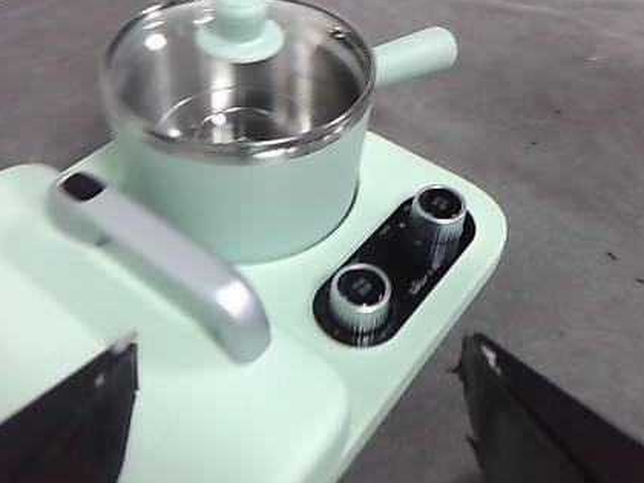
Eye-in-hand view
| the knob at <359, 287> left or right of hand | right |
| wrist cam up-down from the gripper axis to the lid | 0.009 m up |
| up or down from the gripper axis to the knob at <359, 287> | down |
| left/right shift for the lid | 0.053 m to the left |
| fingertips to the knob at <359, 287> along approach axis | 0.233 m |
